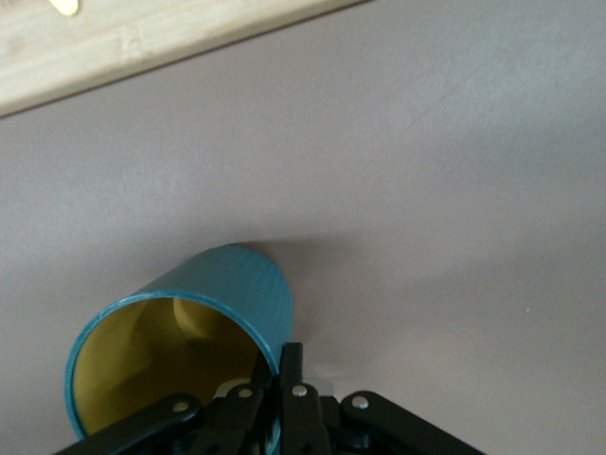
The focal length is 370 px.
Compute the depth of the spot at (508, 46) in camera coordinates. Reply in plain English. The depth of the spot at (508, 46) is 0.193 meters.
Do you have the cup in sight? Yes
